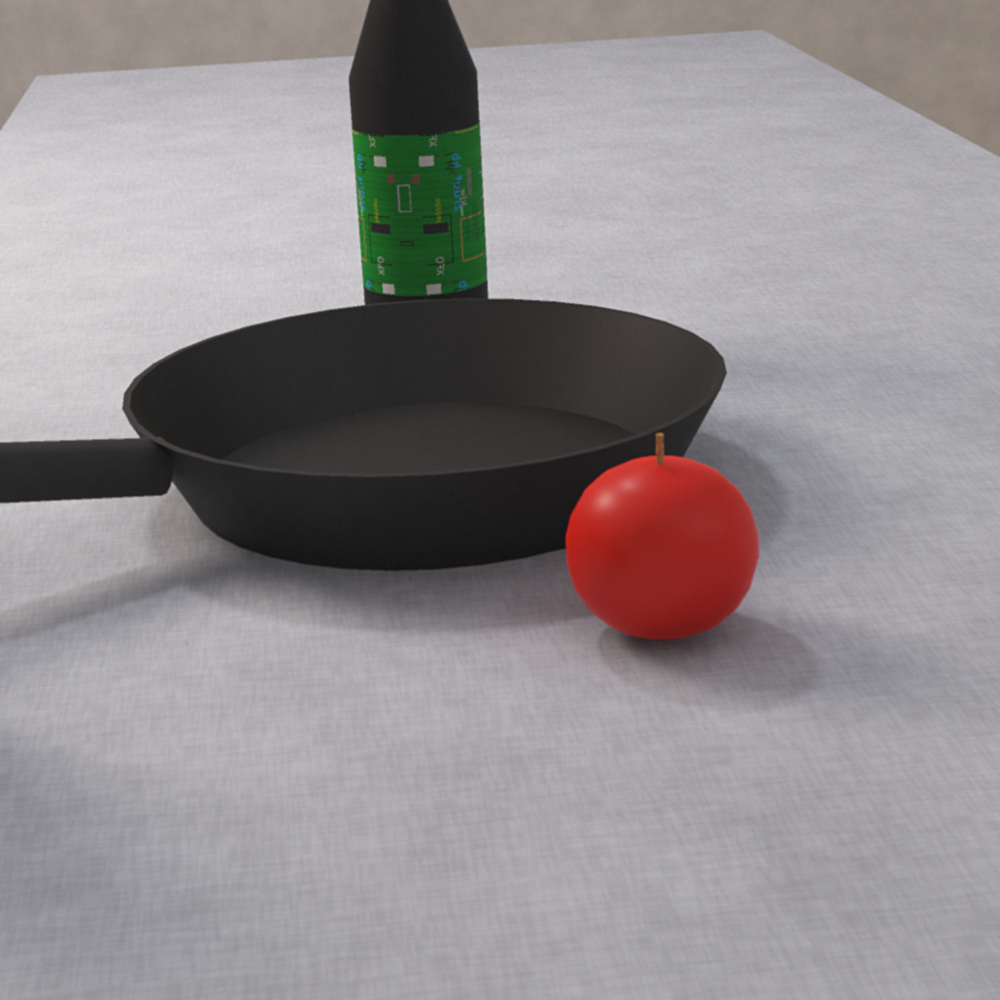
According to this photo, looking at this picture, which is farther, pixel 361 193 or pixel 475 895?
pixel 361 193

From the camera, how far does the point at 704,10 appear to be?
332.8cm

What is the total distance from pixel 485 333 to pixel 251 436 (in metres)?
0.12

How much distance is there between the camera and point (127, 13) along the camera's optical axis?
3298 mm

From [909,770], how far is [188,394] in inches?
15.37

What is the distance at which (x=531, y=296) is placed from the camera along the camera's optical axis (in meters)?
1.11

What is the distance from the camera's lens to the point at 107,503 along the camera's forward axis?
83.4 centimetres

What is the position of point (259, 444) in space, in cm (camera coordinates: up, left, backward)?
(2.4, 10.3, -88.3)

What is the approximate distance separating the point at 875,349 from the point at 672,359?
162mm

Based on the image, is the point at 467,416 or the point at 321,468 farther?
the point at 467,416

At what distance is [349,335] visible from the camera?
92.7cm

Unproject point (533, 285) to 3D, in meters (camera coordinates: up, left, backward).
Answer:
(0.118, -0.018, -1.134)

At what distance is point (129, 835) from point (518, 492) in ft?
0.69

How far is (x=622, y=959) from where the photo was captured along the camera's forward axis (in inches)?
19.93

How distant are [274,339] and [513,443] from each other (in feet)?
0.40

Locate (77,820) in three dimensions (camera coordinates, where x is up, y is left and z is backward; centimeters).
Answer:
(-9.1, 12.0, -58.6)

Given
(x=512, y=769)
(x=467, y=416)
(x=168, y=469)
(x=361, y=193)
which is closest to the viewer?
(x=512, y=769)

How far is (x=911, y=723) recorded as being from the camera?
61.8cm

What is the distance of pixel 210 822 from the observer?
0.58 meters

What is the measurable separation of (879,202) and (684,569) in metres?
0.69

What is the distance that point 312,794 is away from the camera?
1.947ft

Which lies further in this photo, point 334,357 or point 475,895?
point 334,357

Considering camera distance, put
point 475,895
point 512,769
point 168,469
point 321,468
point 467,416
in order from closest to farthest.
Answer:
point 475,895, point 512,769, point 168,469, point 321,468, point 467,416
